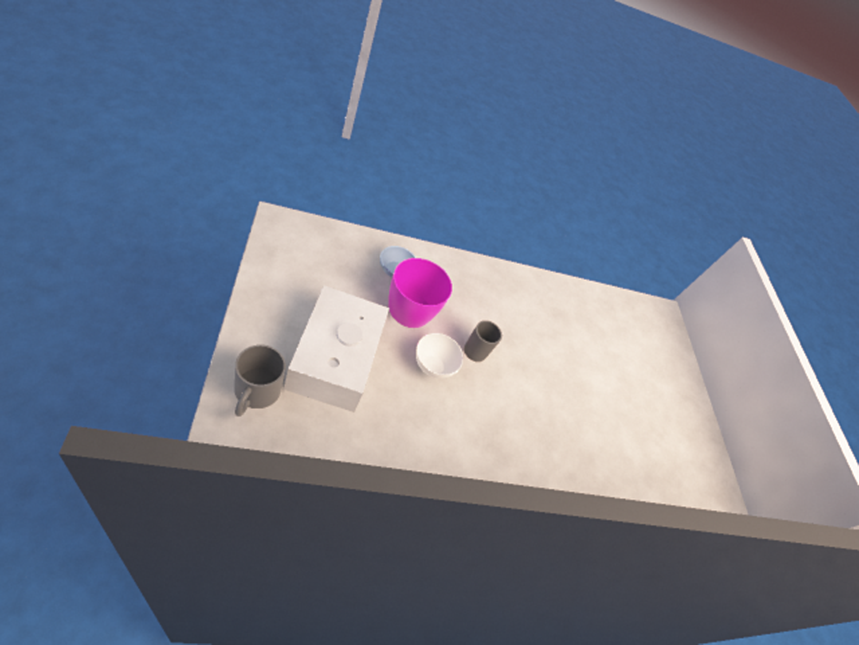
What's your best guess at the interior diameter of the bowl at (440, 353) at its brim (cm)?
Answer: About 8.8 cm
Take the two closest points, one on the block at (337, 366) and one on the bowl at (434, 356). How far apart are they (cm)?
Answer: About 7.2 cm
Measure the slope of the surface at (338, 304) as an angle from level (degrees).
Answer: About 0 deg
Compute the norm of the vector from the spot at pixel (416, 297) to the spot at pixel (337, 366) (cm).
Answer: About 28.0 cm
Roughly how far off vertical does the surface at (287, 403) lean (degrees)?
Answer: About 90 deg
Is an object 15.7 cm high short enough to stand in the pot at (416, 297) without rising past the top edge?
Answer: No
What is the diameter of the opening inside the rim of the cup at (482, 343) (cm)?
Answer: About 4.8 cm
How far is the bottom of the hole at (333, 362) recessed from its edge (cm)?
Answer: About 0.9 cm
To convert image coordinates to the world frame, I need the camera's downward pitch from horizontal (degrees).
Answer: About 50 deg
